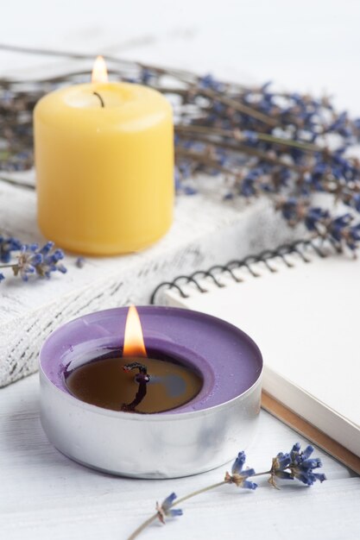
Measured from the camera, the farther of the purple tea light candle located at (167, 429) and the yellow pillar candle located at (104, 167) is the yellow pillar candle.
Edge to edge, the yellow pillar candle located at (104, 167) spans 5.4 centimetres.
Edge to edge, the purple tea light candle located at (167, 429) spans 5.7 centimetres.
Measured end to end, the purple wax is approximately 5.8 centimetres.
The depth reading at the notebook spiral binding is 43.1 centimetres.
